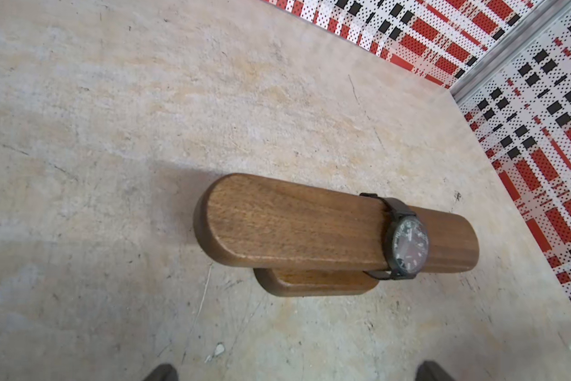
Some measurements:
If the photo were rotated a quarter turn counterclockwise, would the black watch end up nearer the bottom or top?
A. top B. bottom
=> A. top
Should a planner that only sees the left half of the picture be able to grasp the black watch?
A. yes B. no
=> B. no
